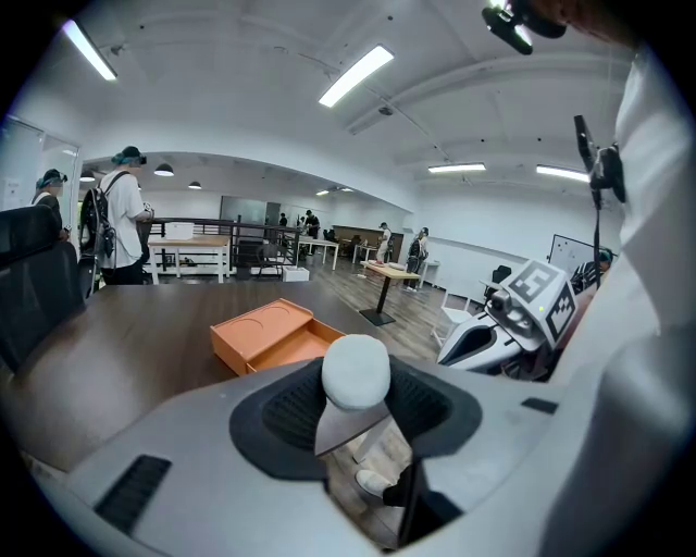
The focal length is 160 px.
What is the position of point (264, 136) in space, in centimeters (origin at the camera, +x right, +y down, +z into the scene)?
(-162.1, -270.7, 234.3)

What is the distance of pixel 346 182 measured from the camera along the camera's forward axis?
354.6cm

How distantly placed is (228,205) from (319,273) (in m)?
3.635

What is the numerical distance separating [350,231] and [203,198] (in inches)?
196.58

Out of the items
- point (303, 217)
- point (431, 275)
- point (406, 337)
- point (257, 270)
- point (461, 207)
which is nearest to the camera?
point (406, 337)

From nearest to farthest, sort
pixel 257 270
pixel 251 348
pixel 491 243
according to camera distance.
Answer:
pixel 251 348 → pixel 257 270 → pixel 491 243

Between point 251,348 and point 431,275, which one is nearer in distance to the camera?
point 251,348

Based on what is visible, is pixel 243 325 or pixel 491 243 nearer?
pixel 243 325

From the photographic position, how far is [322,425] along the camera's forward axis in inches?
9.67

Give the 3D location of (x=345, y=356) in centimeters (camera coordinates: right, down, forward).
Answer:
(-0.3, 4.2, 8.5)

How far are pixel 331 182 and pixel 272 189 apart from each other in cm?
250.8

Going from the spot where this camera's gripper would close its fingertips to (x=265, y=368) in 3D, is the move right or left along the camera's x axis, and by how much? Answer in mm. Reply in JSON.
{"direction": "left", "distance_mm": 204}

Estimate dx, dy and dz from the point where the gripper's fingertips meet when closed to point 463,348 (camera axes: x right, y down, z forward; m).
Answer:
(0.139, 0.037, 0.071)

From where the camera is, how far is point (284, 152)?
2.655 metres

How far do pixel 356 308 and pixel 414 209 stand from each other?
13.896 feet

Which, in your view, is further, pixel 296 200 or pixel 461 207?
pixel 296 200

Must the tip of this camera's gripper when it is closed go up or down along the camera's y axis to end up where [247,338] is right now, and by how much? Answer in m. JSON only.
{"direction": "down", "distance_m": 0.083}

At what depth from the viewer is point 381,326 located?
211.5cm

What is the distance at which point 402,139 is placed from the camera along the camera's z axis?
9.549ft

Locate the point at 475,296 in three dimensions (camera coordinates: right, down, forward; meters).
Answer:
(3.275, 0.450, 3.718)

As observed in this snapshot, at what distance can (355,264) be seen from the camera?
5.520m

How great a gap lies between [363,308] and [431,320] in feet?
3.782

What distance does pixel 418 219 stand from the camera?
16.411 ft

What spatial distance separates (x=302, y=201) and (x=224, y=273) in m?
3.827

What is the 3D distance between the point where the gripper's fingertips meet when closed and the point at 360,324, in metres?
0.535

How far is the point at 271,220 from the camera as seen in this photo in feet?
16.347

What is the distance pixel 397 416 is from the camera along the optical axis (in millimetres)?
75
